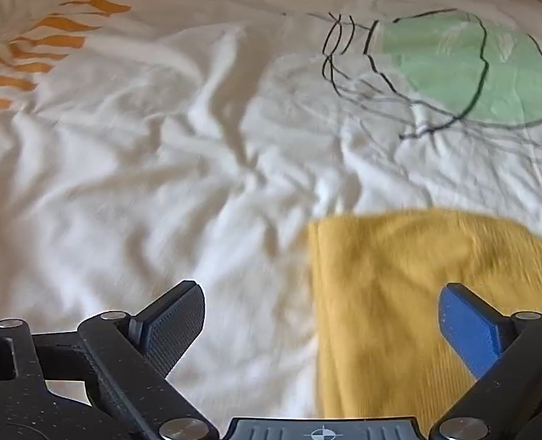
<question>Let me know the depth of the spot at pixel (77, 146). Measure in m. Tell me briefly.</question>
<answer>It's roughly 0.297 meters from the lens.</answer>
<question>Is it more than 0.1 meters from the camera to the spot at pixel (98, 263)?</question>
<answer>Yes.</answer>
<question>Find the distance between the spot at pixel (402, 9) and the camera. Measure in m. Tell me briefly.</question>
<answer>Looks like 0.522 meters.</answer>
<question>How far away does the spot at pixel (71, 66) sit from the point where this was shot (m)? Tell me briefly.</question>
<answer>The camera is 0.371 meters from the spot at pixel (71, 66).</answer>
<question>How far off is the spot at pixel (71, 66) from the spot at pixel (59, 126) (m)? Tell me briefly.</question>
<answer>Somewhere around 0.091 meters.</answer>
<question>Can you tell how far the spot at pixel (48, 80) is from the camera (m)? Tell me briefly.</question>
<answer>Depth: 0.354 meters.</answer>
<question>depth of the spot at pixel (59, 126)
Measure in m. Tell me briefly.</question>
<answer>Maybe 0.312 meters.</answer>
